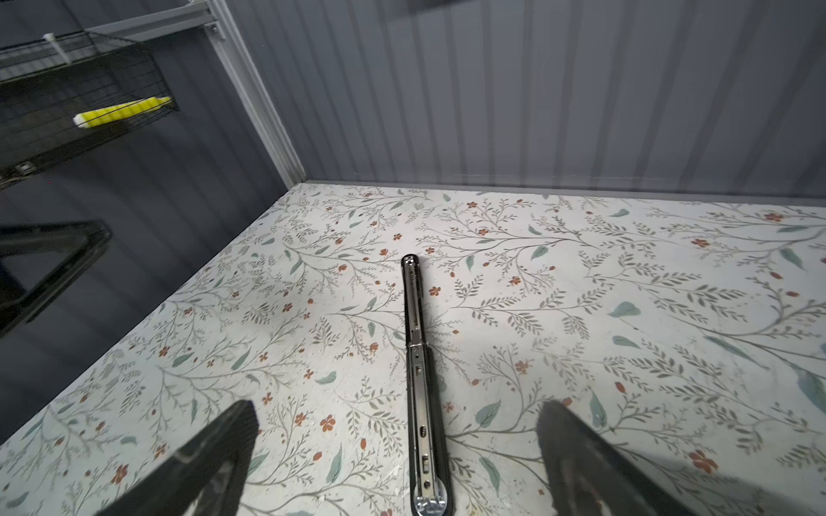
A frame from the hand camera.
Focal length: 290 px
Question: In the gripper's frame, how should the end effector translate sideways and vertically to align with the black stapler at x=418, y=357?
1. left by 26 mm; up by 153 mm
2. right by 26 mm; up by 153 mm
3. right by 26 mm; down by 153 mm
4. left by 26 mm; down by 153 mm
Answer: 3

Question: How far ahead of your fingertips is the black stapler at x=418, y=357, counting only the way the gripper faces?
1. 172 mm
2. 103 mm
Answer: 1

